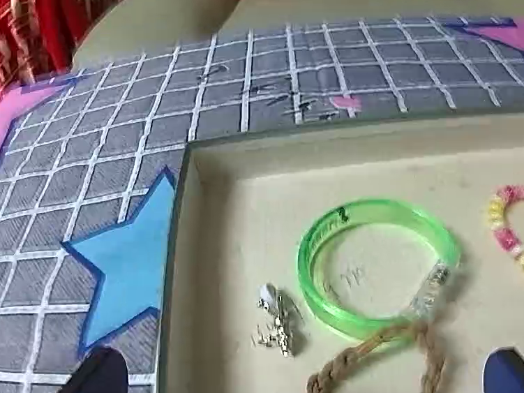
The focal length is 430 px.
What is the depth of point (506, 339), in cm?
17.9
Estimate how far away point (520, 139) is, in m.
0.261
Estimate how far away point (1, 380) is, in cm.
18.1
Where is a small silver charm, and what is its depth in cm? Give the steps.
Location: (271, 299)
Edge pixels: (271, 284), (274, 347)
Size in pixels = sqrt((274 - 271)**2 + (347 - 284)**2) = 63 px
Real size ~ 2.9 cm
Distance = focal length * real size / size in pixels = 430 * 2.9 / 63 = 19.8 cm
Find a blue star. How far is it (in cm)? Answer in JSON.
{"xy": [124, 255], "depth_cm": 23.4}
